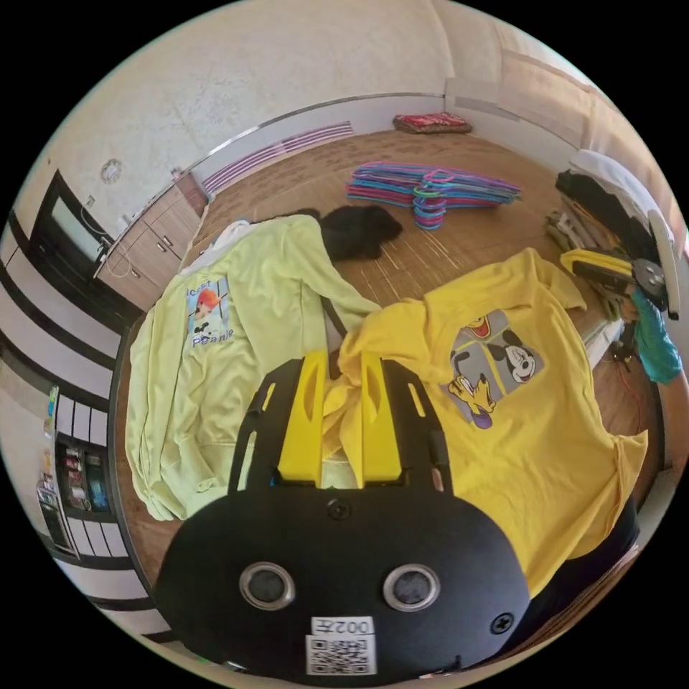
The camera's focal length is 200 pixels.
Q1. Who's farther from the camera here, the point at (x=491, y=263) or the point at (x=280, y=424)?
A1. I'd go with the point at (x=491, y=263).

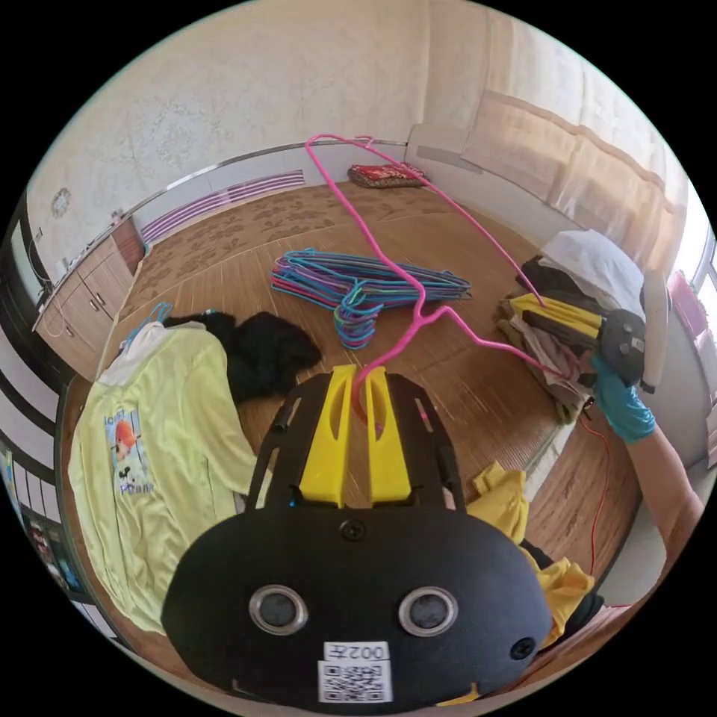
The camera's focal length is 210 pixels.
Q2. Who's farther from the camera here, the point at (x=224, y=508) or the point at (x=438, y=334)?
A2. I'd go with the point at (x=438, y=334).

